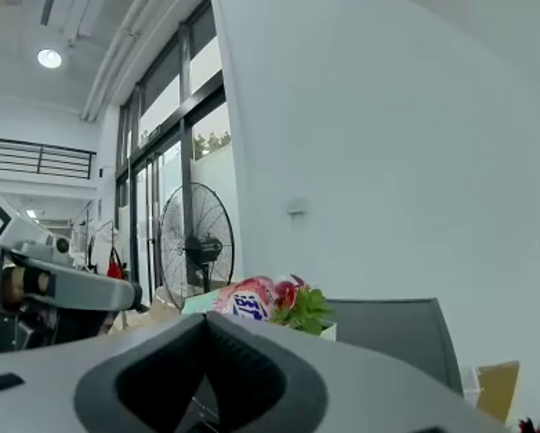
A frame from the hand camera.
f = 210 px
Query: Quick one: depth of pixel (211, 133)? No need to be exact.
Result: 78 inches
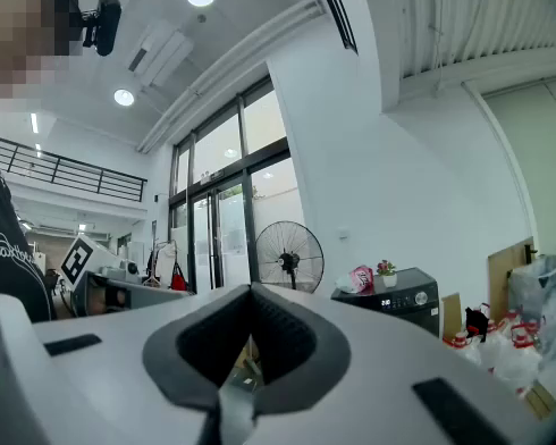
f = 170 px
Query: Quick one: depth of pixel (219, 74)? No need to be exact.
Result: 103 inches
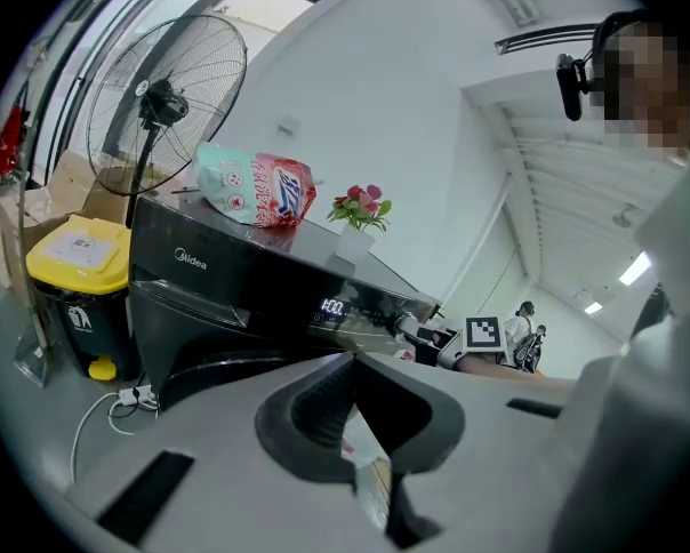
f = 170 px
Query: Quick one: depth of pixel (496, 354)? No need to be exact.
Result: 8 inches
